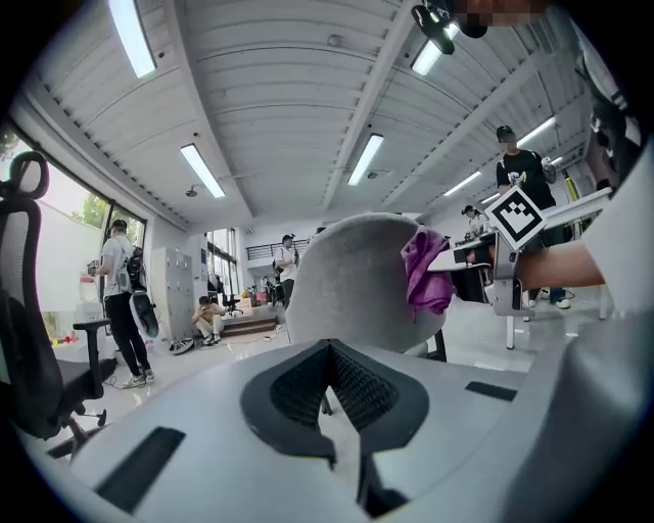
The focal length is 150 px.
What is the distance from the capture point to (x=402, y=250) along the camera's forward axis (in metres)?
0.254

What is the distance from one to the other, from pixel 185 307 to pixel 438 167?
21.875 feet

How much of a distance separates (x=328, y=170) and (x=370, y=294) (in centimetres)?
331.3

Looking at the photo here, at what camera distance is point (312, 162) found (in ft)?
8.652

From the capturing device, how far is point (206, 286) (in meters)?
3.541

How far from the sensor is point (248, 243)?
17.807 ft

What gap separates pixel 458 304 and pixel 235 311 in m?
6.075

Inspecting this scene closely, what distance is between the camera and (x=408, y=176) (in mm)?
3381

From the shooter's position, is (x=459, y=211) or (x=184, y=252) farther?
(x=459, y=211)

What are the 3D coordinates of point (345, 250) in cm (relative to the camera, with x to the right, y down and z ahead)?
(3.3, -2.1, 26.1)

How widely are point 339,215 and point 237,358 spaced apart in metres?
4.150

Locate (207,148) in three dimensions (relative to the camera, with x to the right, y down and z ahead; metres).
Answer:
(-1.803, -1.747, 1.678)

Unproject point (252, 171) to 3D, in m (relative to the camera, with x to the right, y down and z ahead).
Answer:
(-1.379, -1.729, 2.483)

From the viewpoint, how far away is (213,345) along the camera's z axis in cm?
212.8

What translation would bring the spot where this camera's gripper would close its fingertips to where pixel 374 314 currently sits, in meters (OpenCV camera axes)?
(0.079, 0.039, 0.157)

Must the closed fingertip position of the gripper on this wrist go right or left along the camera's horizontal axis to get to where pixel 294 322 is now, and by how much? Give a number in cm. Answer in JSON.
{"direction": "left", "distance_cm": 8.2}

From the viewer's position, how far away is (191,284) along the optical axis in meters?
2.889

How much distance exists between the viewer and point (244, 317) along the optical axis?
359.7 cm

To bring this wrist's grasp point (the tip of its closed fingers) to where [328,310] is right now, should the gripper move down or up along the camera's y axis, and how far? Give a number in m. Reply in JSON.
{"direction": "down", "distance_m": 0.036}

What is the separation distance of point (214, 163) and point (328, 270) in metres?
3.083

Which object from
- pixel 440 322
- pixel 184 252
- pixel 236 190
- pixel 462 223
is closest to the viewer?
pixel 440 322

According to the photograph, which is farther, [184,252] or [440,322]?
[184,252]

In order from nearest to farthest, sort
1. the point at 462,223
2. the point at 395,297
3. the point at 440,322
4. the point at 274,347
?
the point at 395,297, the point at 440,322, the point at 274,347, the point at 462,223

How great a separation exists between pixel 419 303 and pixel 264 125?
2.663m

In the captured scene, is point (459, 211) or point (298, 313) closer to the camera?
point (298, 313)

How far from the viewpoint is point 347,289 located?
0.884 feet

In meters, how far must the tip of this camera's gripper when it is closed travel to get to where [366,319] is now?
0.179
